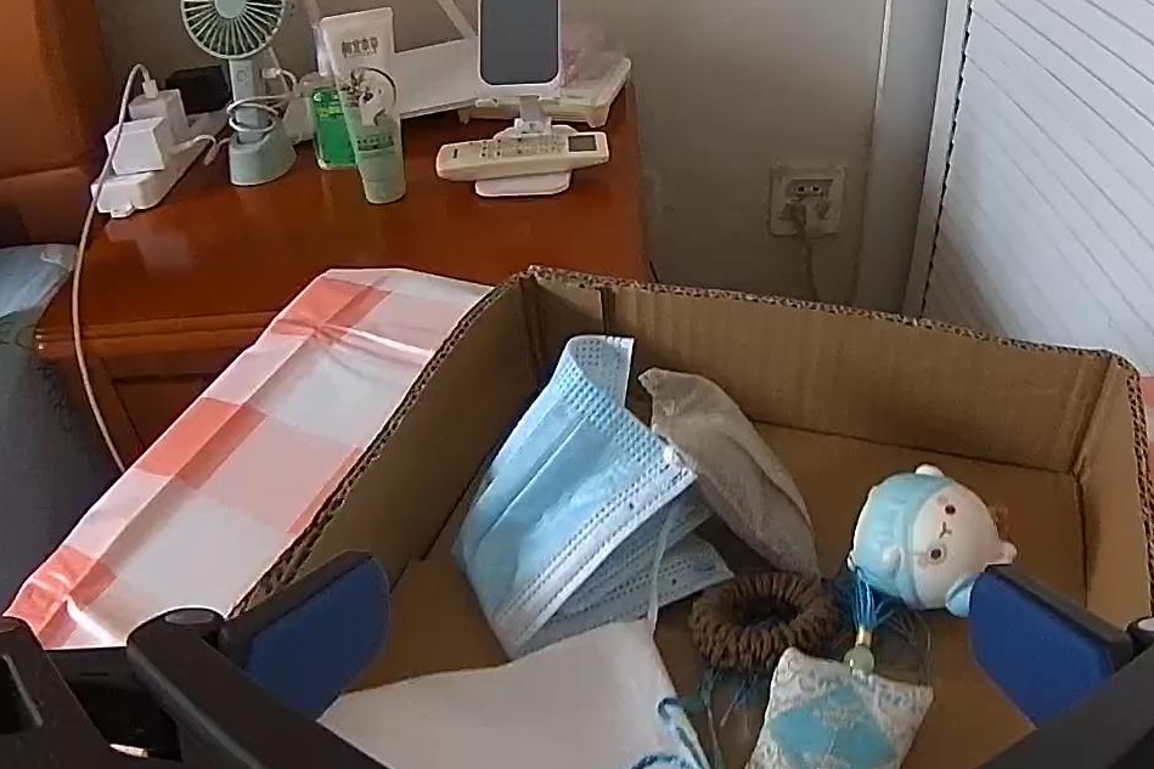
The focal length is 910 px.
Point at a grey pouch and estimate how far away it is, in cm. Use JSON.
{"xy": [732, 478], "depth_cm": 29.2}
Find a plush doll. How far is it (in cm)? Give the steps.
Location: (933, 526)
Endpoints: (881, 595), (971, 490)
Apparent size = sqrt((971 - 881)**2 + (595 - 490)**2) = 138 px
Real size ~ 4.5 cm
Distance = focal length * real size / apparent size = 910 * 4.5 / 138 = 29.7 cm
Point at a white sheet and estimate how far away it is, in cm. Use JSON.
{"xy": [519, 727], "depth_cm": 24.7}
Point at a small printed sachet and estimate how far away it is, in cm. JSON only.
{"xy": [836, 739], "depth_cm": 23.7}
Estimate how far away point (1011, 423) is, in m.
0.350
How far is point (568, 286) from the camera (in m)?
0.370
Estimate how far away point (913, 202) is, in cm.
101.7
